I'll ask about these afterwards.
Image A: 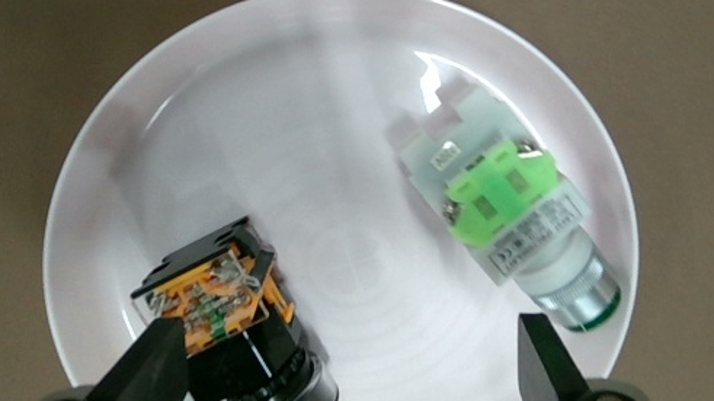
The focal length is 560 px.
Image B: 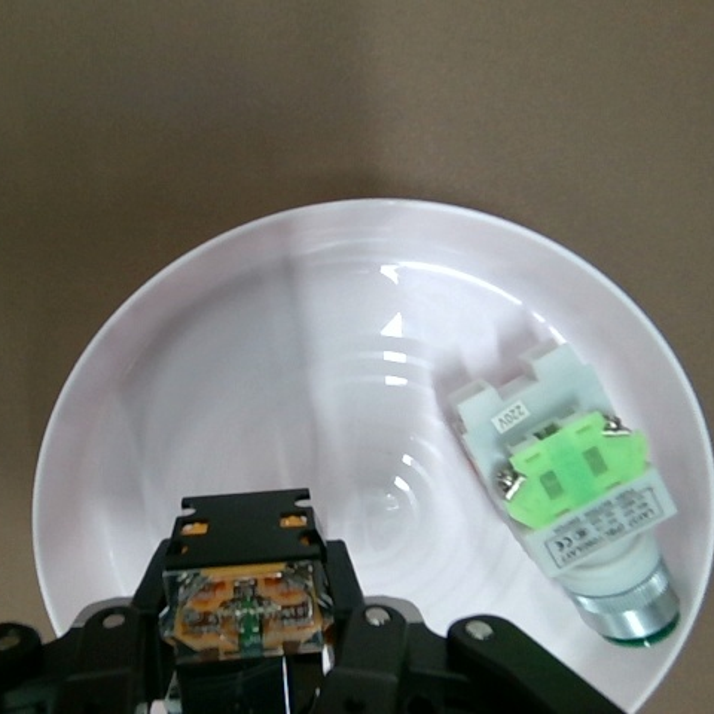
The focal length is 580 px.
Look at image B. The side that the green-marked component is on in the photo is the right.
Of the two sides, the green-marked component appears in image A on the right.
